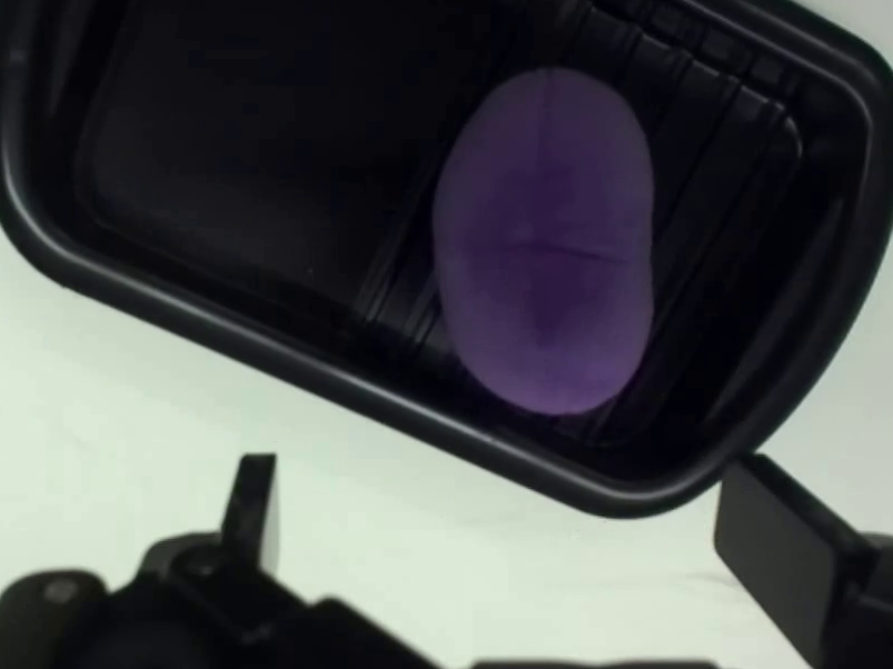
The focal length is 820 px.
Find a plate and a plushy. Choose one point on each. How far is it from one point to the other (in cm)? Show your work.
Plate: pixel (275, 158), depth ≈ 25.2 cm
Plushy: pixel (547, 246), depth ≈ 19.3 cm
Gap in the image plane ≈ 7.8 cm
Depth gap = 25.2 − 19.3 = 5.9 cm
Distance = √(gap in the image plane² + depth gap²) = √(7.8² + 5.9²) = 9.8 cm
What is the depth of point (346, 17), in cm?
24.2
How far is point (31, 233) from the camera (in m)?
0.231
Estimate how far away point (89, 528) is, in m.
0.285
